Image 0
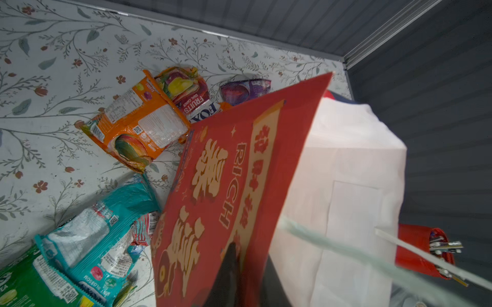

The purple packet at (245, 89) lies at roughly 41.7 centimetres from the camera.
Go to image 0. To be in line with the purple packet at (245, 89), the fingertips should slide 0.3 centimetres to the right.
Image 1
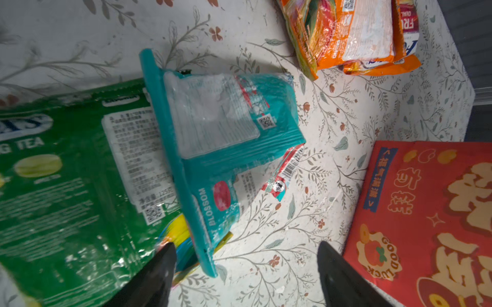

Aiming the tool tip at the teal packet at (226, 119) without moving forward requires 1.3 centimetres to the left and 5.0 centimetres up.
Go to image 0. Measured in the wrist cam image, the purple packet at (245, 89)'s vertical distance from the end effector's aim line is 3.1 centimetres up.
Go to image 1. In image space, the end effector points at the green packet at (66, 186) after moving up.
